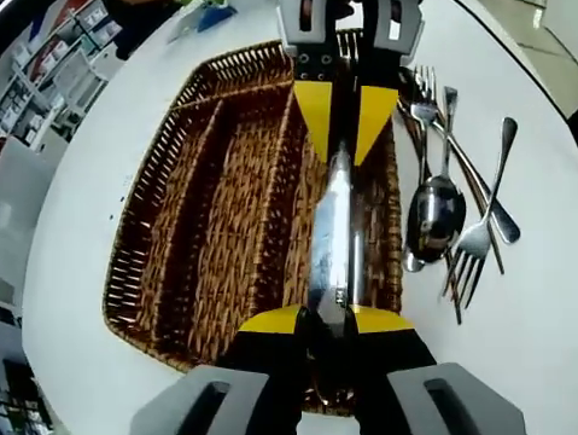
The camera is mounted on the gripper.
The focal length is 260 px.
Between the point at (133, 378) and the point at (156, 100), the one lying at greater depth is the point at (156, 100).
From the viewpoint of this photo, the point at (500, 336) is 12.4 centimeters away.
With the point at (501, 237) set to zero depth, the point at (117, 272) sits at 5.8 centimeters.
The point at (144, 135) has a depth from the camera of 36.9 centimeters.
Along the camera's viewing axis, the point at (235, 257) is 21.1 centimeters out.
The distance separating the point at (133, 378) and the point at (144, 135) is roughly 36.3 centimeters.
